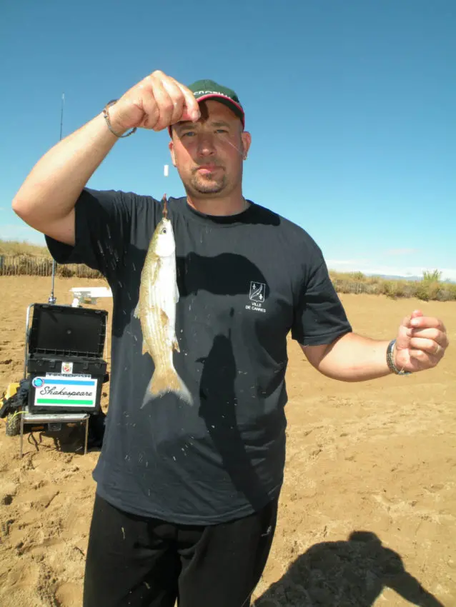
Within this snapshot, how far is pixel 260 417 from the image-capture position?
2.13 metres

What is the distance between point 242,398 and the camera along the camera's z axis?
2.11m

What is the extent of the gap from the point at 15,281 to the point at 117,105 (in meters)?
21.7

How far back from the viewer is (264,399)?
85.4 inches

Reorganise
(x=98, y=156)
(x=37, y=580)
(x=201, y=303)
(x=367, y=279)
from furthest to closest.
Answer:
(x=367, y=279) → (x=37, y=580) → (x=201, y=303) → (x=98, y=156)

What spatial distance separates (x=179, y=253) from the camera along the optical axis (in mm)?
2156

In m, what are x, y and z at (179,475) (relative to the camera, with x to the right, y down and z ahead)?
(-0.23, 0.82, 2.04)

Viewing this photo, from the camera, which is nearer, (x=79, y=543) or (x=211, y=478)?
(x=211, y=478)

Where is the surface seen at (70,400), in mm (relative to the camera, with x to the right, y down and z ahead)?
(-1961, 1214, 5312)

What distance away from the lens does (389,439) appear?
6496 mm

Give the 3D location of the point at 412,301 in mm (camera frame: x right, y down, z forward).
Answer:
(11793, -160, 27359)

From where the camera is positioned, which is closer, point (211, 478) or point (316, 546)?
point (211, 478)

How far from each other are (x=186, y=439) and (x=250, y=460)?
34 cm

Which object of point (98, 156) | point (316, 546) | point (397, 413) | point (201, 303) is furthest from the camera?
point (397, 413)

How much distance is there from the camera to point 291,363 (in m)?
10.9

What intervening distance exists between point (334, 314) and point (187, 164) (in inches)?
45.3

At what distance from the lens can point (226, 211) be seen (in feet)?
7.57

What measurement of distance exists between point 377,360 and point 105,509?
1593 mm

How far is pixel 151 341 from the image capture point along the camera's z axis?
70.5 inches

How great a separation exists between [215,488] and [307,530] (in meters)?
2.82

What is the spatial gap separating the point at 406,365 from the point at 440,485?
4.00 m

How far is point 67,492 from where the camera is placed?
4676mm

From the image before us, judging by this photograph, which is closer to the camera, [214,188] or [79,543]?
[214,188]
